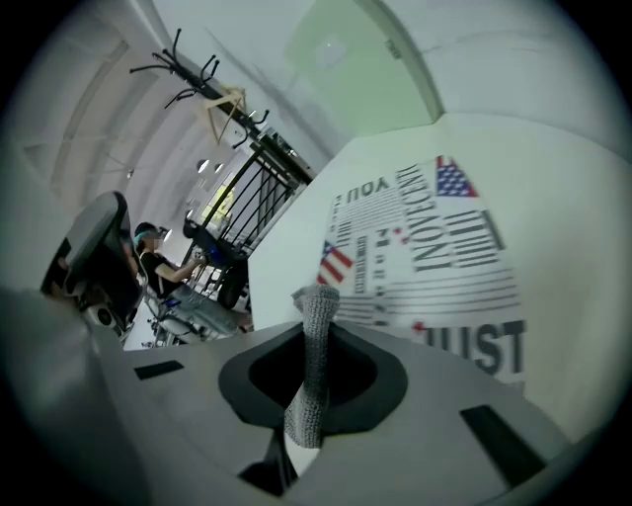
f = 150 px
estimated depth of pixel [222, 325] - 1.271 meters
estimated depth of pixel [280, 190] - 2.964 meters
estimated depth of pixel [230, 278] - 1.393 meters
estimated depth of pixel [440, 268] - 0.088 meters
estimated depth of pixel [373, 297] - 0.113 meters
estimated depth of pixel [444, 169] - 0.115 meters
